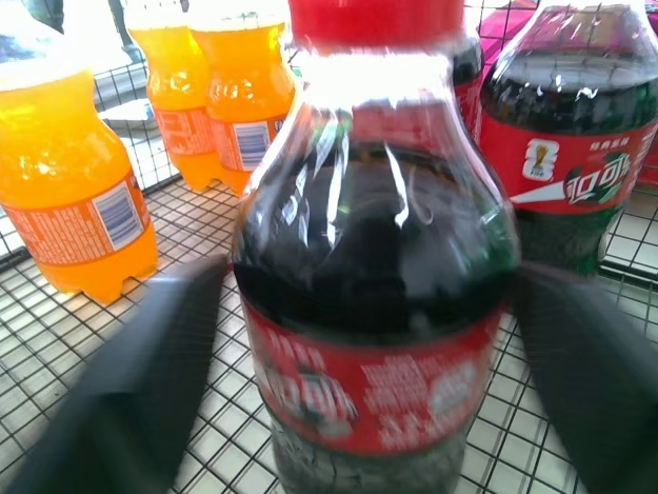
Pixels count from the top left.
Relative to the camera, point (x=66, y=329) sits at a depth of 9.0in.
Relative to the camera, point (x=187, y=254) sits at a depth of 10.8in.
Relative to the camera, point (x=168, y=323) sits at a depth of 2.7in.
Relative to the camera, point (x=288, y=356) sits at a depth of 3.1in.
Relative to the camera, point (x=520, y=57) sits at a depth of 6.0in.
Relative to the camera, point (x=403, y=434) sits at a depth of 3.5in.
